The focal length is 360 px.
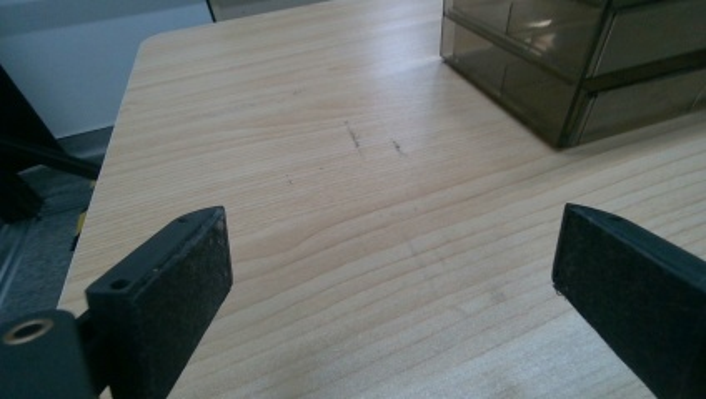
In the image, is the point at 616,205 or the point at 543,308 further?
the point at 616,205

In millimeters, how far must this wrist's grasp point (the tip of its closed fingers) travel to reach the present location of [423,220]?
55

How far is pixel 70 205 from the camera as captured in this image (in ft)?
3.459

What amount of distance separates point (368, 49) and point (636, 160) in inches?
8.40

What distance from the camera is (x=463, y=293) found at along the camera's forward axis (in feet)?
0.446

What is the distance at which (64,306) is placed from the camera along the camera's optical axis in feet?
0.461

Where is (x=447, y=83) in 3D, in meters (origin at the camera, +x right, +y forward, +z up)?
(0.066, 0.254, 0.082)

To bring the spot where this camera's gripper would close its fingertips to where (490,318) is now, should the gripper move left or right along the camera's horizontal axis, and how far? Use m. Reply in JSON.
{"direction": "right", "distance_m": 0.039}

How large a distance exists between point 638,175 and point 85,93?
4.538ft

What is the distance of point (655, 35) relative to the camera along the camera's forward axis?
0.525ft

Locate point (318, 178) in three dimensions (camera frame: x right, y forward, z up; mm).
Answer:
(-18, 191, 11)

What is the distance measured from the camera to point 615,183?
17.2cm

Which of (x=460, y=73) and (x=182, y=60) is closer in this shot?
(x=460, y=73)

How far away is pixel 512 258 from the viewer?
14.6 cm

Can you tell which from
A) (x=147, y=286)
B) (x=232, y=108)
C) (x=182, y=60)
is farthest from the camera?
(x=182, y=60)

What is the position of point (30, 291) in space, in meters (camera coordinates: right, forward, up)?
(-0.749, 0.832, -0.214)

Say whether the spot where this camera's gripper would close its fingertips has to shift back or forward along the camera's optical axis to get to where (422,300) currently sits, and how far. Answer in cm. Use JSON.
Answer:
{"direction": "forward", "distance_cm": 2.2}

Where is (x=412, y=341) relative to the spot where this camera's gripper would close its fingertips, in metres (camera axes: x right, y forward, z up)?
(0.011, 0.011, -0.042)

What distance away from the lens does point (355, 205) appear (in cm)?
17.4

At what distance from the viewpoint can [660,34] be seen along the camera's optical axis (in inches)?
6.32

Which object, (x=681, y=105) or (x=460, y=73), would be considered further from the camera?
(x=460, y=73)

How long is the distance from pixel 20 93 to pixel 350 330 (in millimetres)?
1332

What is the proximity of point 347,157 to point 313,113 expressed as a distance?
0.054m

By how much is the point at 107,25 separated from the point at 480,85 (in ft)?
3.973

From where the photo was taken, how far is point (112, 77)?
111.9 centimetres

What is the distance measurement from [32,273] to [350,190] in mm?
1060

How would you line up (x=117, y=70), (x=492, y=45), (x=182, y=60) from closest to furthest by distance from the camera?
(x=492, y=45) < (x=182, y=60) < (x=117, y=70)
